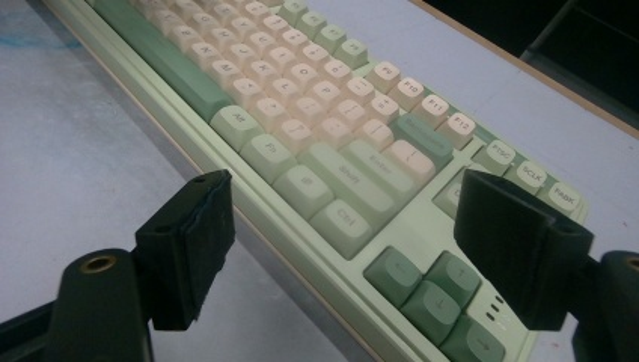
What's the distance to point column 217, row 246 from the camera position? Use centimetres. 8.4
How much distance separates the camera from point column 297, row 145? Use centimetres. 15.7
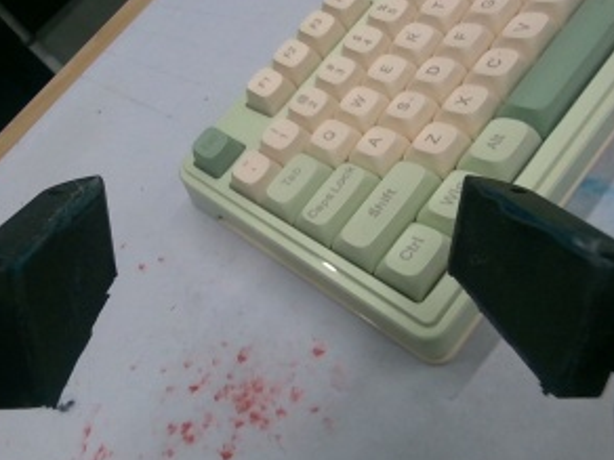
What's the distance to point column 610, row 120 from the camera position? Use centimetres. 16.3
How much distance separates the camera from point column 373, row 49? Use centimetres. 19.8
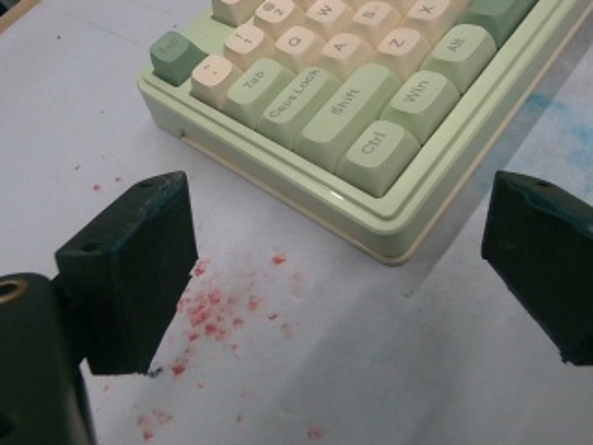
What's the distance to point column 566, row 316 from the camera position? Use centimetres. 7.5
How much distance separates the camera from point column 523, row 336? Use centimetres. 10.9
